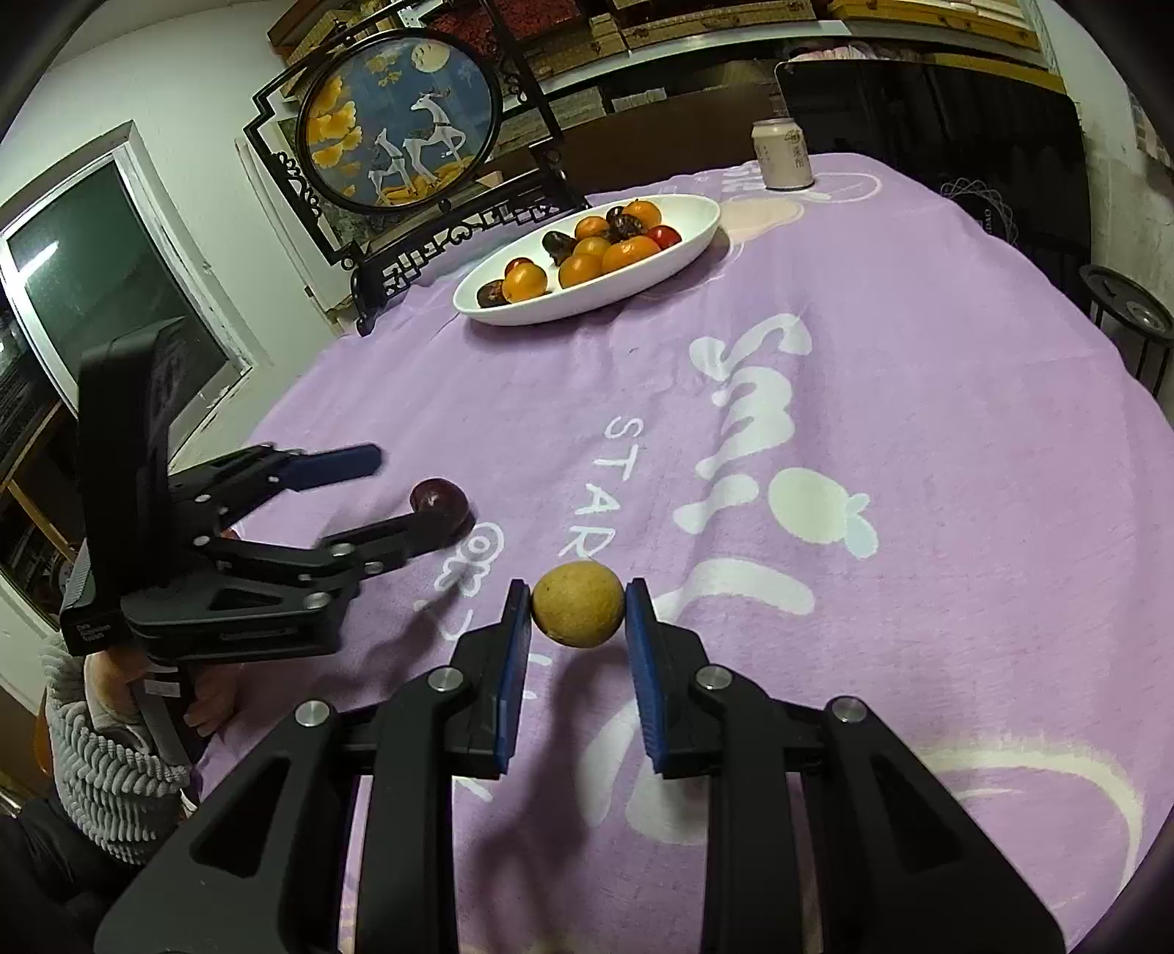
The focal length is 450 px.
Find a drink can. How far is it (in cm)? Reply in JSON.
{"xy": [782, 154], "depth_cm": 38.4}
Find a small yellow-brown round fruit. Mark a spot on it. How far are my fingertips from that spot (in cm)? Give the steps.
Where the fingertips would meet: pixel (585, 603), depth ~ 12.9 cm
Small yellow-brown round fruit: pixel (577, 602), depth ~ 11.4 cm
Forward = object depth - fingertip depth = 11.4 - 12.9 = -1.5 cm
Right of the fingertips ~ -0.2 cm
Down from the fingertips ~ -0.5 cm
Straight-line distance = sqrt(forward**2 + right**2 + down**2) = sqrt((-1.5)**2 + (-0.2)**2 + (-0.5)**2) = 1.6 cm
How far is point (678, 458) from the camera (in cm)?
19.3
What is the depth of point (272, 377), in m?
1.22
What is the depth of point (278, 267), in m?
1.17
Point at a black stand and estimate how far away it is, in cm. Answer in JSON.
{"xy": [403, 136], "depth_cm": 47.1}
